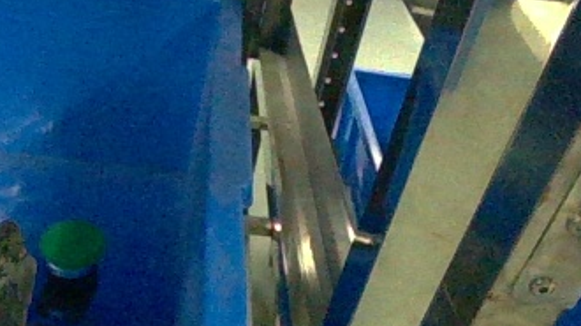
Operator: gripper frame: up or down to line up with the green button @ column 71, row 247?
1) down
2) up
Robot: 1
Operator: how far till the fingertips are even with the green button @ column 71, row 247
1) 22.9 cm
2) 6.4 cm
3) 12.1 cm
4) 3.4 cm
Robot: 1
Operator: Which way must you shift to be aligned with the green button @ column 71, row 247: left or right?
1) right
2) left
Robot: 2
